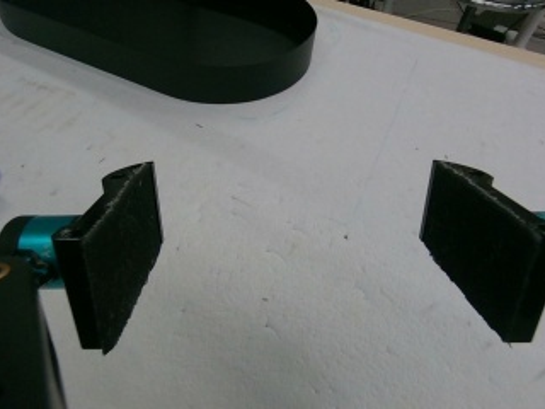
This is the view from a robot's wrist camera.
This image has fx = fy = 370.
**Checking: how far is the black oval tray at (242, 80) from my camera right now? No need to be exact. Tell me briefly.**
25 centimeters from the camera.

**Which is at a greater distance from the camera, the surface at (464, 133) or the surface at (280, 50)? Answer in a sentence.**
It would be the surface at (280, 50).

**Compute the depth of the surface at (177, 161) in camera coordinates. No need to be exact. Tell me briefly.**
Maybe 22 centimeters.

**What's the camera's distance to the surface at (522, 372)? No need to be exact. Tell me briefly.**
Estimated at 16 centimeters.

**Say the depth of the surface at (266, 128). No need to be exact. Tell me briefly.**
About 25 centimeters.

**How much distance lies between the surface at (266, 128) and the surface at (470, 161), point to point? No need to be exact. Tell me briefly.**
Just about 13 centimeters.

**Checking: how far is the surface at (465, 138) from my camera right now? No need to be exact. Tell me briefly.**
Looks like 26 centimeters.

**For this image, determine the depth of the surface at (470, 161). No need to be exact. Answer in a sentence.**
That's 24 centimeters.

